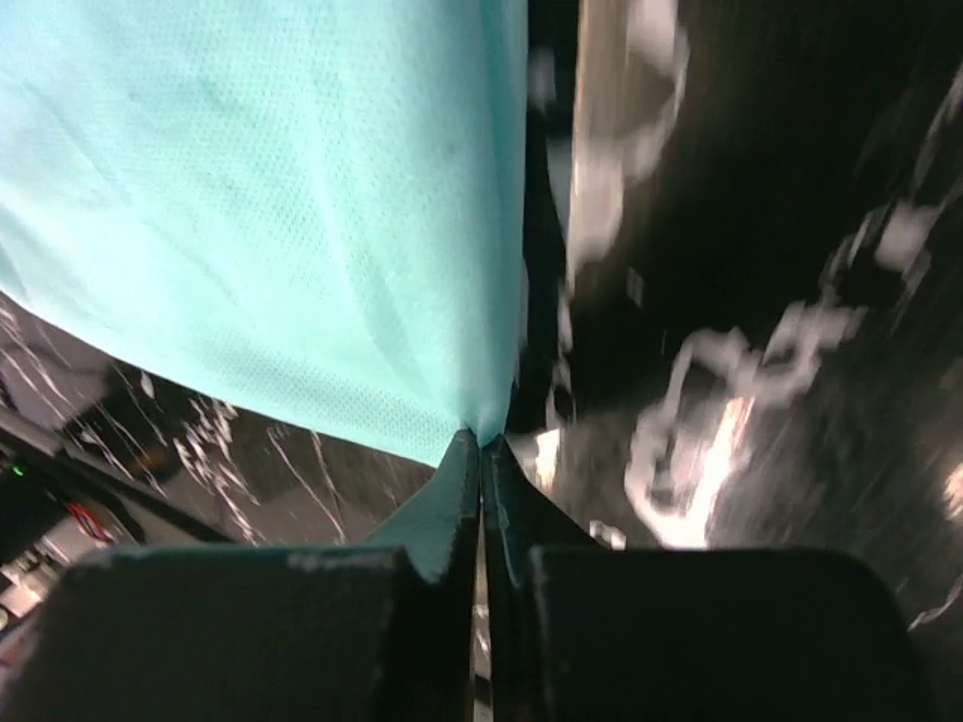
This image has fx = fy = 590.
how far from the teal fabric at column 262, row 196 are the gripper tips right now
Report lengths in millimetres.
about 77 mm
